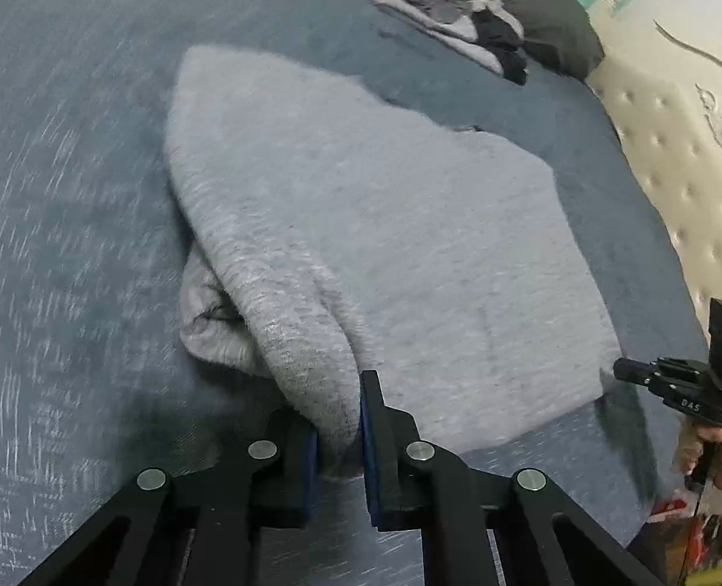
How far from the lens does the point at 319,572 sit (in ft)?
0.479

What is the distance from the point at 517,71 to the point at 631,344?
0.541m

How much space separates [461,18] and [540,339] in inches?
23.91

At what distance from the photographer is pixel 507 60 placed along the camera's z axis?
1.849 feet

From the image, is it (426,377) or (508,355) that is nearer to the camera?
(426,377)

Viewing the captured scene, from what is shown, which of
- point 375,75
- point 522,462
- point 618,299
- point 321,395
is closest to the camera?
point 321,395

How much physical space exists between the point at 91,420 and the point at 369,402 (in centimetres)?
12.8

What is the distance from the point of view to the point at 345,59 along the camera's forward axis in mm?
327

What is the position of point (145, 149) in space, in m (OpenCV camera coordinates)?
(-0.129, -0.086, 0.180)

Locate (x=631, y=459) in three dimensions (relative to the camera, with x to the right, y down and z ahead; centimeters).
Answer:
(33.8, 20.7, 32.4)

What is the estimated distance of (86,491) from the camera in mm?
109

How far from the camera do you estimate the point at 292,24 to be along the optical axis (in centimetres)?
31.1

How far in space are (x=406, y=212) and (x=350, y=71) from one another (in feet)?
0.593

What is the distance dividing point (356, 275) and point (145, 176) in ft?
0.454

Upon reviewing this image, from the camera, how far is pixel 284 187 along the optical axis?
0.677 ft

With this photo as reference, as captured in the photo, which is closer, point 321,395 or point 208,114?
point 321,395

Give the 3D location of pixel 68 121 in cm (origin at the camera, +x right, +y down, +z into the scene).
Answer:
(-18.4, -10.9, 15.6)

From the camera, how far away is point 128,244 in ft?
0.520

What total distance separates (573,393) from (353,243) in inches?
9.58

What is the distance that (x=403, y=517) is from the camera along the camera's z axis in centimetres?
6.2

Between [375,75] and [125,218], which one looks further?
[375,75]

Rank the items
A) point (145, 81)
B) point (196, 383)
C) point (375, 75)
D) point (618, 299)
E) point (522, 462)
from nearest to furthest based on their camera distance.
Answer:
1. point (196, 383)
2. point (145, 81)
3. point (522, 462)
4. point (375, 75)
5. point (618, 299)

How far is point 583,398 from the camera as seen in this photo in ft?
0.960
